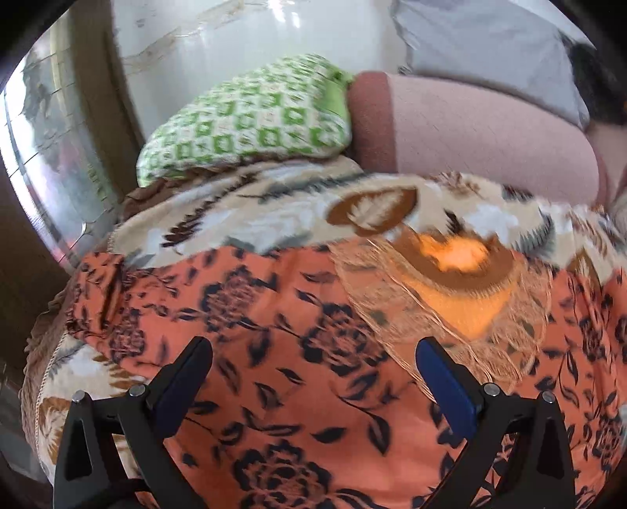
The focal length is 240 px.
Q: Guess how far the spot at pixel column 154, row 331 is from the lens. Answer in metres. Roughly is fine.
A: Somewhere near 0.21 metres.
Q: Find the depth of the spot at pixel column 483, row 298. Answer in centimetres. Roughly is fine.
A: Somewhere near 20 centimetres.
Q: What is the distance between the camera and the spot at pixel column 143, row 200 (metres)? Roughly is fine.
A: 0.38 metres from the camera.
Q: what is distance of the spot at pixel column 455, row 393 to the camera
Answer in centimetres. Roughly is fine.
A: Close to 7 centimetres.
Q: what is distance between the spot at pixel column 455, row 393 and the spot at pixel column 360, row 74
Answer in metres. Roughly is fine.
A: Around 0.66 metres, point to point.
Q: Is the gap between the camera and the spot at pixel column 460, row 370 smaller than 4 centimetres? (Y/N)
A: N.
